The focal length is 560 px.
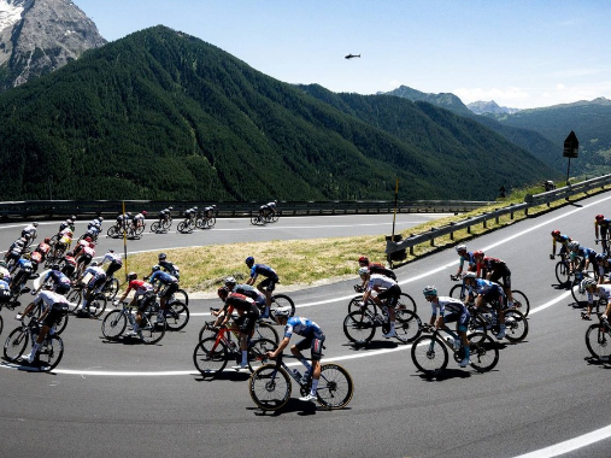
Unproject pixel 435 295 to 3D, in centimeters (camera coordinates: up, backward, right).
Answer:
(-136, -1177, 260)

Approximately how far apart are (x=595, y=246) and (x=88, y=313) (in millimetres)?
20124

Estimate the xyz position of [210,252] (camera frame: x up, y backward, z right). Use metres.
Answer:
(-1.15, -27.10, -4.66)

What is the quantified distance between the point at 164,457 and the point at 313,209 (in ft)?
139

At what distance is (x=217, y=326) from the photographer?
11682mm

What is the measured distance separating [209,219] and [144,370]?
86.7 ft

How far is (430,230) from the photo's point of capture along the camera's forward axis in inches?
968

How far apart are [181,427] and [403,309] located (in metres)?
7.13

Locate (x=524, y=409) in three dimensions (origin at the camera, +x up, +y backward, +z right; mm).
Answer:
(-3046, -9979, 3664)

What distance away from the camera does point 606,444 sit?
29.2ft

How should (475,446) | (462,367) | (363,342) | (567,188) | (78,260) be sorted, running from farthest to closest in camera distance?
(567,188), (78,260), (363,342), (462,367), (475,446)

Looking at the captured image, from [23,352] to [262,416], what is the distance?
6158 millimetres

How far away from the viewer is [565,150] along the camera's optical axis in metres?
33.8

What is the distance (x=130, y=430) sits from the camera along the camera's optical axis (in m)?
8.79

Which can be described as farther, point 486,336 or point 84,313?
point 84,313

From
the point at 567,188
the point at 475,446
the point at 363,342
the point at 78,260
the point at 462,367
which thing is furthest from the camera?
the point at 567,188

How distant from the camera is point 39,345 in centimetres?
1148

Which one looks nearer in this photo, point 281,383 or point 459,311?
point 281,383

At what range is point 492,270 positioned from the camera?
15.5 metres

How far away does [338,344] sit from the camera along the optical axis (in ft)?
45.9

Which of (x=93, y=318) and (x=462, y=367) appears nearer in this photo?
(x=462, y=367)

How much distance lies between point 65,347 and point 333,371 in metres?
6.92

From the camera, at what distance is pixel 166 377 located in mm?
11302
